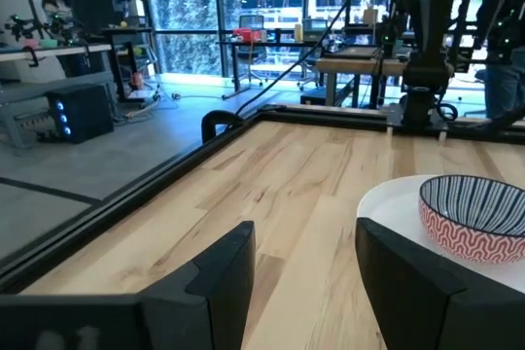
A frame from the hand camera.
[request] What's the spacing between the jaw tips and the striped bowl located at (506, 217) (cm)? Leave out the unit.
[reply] 33.8
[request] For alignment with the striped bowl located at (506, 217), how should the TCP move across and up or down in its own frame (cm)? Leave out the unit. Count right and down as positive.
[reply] [24.3, 10.1]
